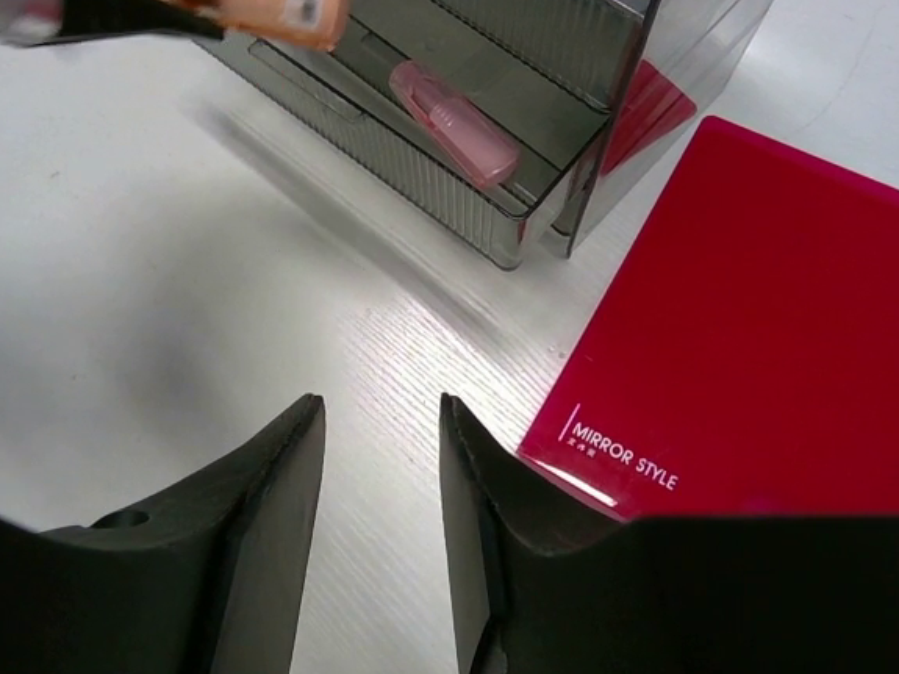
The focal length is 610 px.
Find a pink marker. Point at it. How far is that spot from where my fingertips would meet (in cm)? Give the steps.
Where the fingertips would meet: at (381, 410), depth ≈ 14.9 cm
Pink marker: at (480, 149), depth ≈ 29.1 cm
Forward = object depth - fingertip depth = 29.1 - 14.9 = 14.2 cm
Right of the fingertips ≈ 4.1 cm
Down from the fingertips ≈ -10.8 cm
Straight-line distance = √(forward² + right² + down²) = √(14.2² + 4.1² + (-10.8)²) = 18.3 cm
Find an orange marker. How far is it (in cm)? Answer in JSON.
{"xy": [297, 5], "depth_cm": 22.9}
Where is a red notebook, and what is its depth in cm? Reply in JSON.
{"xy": [735, 376], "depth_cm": 30.8}
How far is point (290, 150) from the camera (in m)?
0.389
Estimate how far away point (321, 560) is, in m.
0.302
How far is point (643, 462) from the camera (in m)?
0.292
